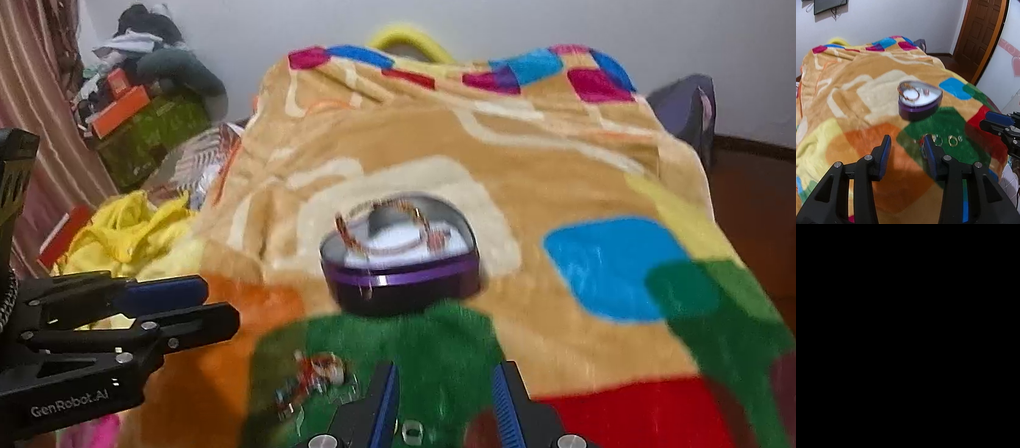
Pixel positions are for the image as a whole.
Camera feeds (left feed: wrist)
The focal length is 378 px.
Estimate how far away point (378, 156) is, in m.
0.36
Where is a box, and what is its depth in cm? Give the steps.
Pixel: (401, 282)
Endpoints: (325, 278), (474, 233)
Apparent size = sqrt((474 - 325)^2 + (278 - 233)^2) = 156 px
Actual size: about 9.7 cm
Distance from the camera = focal length * actual size / apparent size = 378 * 9.7 / 156 = 23.5 cm
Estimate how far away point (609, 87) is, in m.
0.58
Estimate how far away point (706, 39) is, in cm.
98.4
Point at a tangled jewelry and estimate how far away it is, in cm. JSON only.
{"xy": [316, 372], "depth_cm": 20.7}
